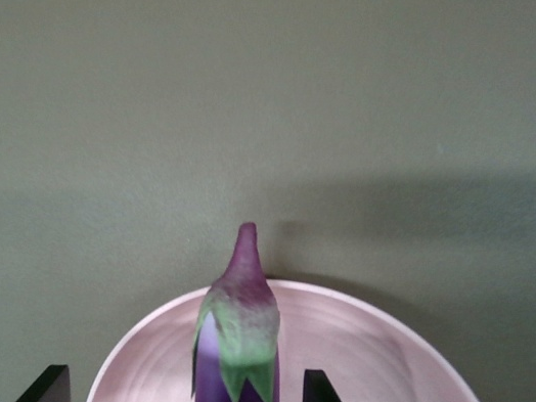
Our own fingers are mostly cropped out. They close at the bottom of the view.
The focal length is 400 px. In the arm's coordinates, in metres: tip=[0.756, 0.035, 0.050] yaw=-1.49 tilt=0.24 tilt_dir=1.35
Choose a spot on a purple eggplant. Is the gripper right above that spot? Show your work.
Purple eggplant: pixel (234, 349)
Where the gripper would land: (189, 388)
Gap right in the image: about 0.022 m
Gap up in the image: about 0.020 m
Image right, in the arm's axes = (cos(yaw), sin(yaw)) = (cos(-1.49), sin(-1.49)) = (0.081, -0.997)
Image up, in the arm's axes = (-sin(yaw), cos(yaw)) = (0.997, 0.081)
Move = gap right * image right + gap up * image up = 0.022 * (0.081, -0.997) + 0.020 * (0.997, 0.081) = (0.022, -0.020) m
Goal = tip + move = (0.756, 0.035) + (0.022, -0.020) = (0.778, 0.015) m
Distance to move = sqrt(0.022^2 + (-0.020)^2) = 0.030 m
Lined up (within 0.02 m)? 0.030 >= 0.02, so no
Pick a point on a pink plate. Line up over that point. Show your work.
Pink plate: pixel (389, 377)
Where the gripper would land: (189, 388)
Gap right in the image: about 0.087 m
Gap up in the image: about -0.005 m (as if seen from straight overhead; perspective puts the point's pixel above the landing spot)
Image right, in the arm's axes = (cos(yaw), sin(yaw)) = (cos(-1.49), sin(-1.49)) = (0.081, -0.997)
Image up, in the arm's axes = (-sin(yaw), cos(yaw)) = (0.997, 0.081)
Move = gap right * image right + gap up * image up = 0.087 * (0.081, -0.997) + (-0.005) * (0.997, 0.081) = (0.002, -0.087) m
Goal = tip + move = (0.756, 0.035) + (0.002, -0.087) = (0.758, -0.052) m
Distance to move = sqrt(0.002^2 + (-0.087)^2) = 0.087 m
Lined up to begin with (within 0.02 m)? 0.087 >= 0.02, so no
